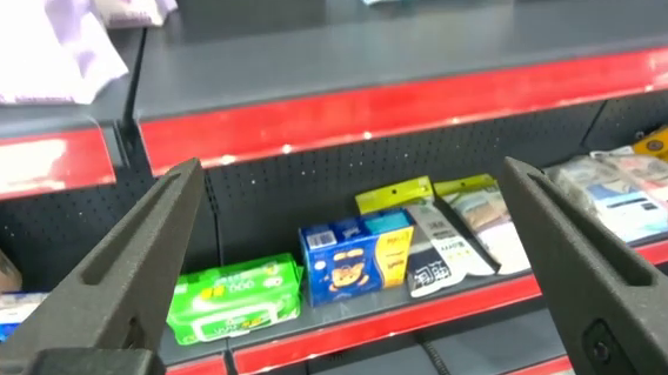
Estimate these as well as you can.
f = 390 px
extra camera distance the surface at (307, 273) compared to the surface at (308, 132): 25.1 cm
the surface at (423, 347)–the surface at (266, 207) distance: 54.6 cm
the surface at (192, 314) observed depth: 51.6 cm
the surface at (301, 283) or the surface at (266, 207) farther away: the surface at (266, 207)
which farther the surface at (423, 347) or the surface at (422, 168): the surface at (423, 347)
